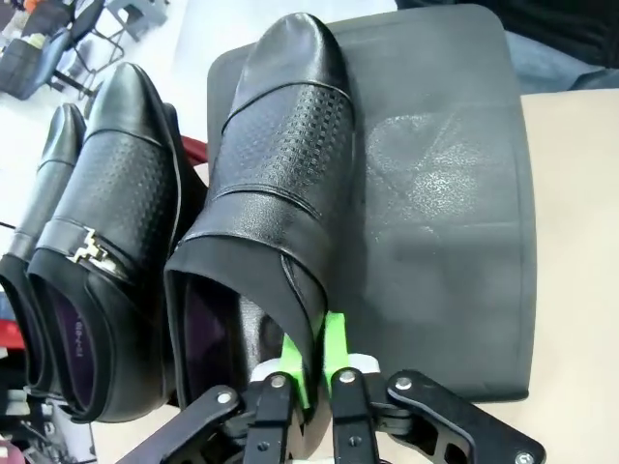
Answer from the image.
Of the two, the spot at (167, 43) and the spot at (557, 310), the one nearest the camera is the spot at (557, 310).
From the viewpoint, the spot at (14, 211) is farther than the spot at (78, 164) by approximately 72 inches.
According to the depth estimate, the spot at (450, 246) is 7 inches from the camera.
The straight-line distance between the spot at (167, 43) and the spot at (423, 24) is 92 inches.
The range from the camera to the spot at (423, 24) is 7 inches.
